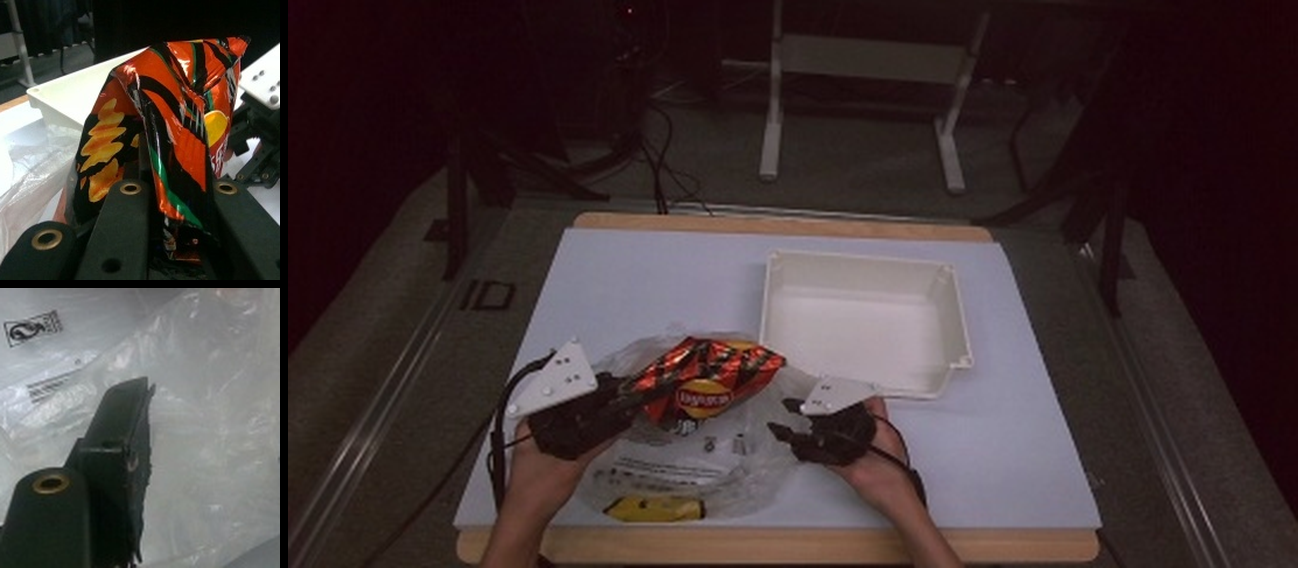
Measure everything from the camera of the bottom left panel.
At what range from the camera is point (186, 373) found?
16.5 centimetres

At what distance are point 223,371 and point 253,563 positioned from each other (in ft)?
0.237

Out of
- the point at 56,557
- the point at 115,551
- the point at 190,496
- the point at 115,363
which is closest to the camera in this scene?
the point at 56,557

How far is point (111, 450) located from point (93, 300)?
13.0 cm

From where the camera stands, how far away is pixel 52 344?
0.173 metres

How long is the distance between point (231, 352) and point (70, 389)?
66mm

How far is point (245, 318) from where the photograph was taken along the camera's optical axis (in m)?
0.176

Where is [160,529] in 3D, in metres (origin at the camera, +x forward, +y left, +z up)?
(0.139, -0.007, -0.032)

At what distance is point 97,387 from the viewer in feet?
0.527

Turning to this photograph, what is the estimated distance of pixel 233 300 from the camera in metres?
0.177

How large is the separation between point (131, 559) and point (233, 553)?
65 millimetres

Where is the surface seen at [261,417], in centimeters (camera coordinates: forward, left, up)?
(15.7, -4.5, 0.4)

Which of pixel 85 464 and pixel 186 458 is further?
pixel 186 458

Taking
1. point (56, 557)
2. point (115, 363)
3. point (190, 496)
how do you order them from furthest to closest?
point (115, 363)
point (190, 496)
point (56, 557)

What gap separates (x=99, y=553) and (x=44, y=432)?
0.083m

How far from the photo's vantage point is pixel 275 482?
133 mm

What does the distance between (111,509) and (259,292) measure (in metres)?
0.140

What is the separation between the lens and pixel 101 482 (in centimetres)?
7.5

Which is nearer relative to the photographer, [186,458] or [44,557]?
[44,557]

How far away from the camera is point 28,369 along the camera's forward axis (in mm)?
168

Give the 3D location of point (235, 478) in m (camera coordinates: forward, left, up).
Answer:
(0.136, -0.031, -0.016)

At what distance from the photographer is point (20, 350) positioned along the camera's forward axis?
0.565 ft
